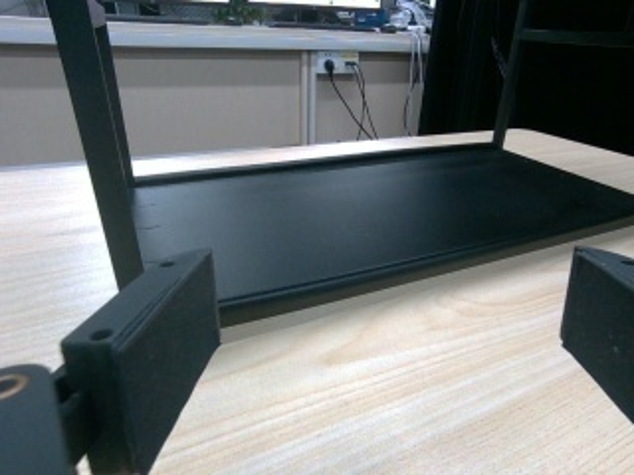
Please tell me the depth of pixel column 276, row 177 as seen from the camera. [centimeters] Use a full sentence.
Pixel column 276, row 177 is at a depth of 34.1cm.

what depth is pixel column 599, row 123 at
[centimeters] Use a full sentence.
In camera coordinates, pixel column 599, row 123 has a depth of 101.5cm.

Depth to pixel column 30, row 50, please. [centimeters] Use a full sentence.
In this image, the depth of pixel column 30, row 50 is roughly 117.8cm.

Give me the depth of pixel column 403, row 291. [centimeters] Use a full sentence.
Pixel column 403, row 291 appears at a camera distance of 21.8cm.

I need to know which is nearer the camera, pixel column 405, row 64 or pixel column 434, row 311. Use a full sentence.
Comparing how far pixel column 405, row 64 and pixel column 434, row 311 are from the camera, the nearer is pixel column 434, row 311.

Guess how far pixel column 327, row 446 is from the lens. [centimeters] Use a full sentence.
Seen from the camera, pixel column 327, row 446 lies at a depth of 14.0cm.

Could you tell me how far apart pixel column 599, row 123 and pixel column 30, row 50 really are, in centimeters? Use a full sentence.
Measured point to point, pixel column 599, row 123 and pixel column 30, row 50 are 146.5cm apart.

